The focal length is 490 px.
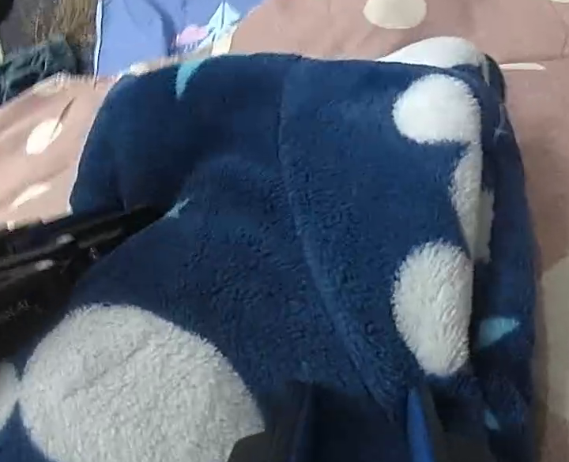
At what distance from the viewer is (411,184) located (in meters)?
0.123

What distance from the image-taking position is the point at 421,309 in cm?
10.9

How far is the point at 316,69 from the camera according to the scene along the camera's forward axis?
0.539 ft

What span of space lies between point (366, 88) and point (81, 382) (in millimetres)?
121

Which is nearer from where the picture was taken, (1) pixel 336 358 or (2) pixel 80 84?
(1) pixel 336 358

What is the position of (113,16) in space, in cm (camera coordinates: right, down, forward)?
(-41.4, -50.4, 101.3)

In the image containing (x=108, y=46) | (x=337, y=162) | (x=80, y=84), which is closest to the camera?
(x=337, y=162)

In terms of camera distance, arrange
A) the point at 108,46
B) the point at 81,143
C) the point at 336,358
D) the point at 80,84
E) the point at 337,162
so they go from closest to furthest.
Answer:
the point at 336,358
the point at 337,162
the point at 81,143
the point at 80,84
the point at 108,46

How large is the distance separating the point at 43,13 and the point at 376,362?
4.656ft

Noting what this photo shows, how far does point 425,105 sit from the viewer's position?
136 millimetres

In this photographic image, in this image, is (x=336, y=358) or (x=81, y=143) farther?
(x=81, y=143)

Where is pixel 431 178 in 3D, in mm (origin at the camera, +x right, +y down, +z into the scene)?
(38, -14, 122)

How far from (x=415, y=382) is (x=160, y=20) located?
1044 millimetres

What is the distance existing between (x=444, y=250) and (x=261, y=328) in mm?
49

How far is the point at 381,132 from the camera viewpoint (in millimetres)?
136

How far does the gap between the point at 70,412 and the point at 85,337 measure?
0.071 ft

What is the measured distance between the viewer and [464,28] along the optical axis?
0.463 meters

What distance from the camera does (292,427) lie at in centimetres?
9.2

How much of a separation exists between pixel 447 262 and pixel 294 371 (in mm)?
45

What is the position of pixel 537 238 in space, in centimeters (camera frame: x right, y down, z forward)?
(9.4, 0.2, 16.3)

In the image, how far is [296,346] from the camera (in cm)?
11.6

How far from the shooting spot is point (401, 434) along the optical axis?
0.321 ft

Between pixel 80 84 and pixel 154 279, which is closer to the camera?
pixel 154 279
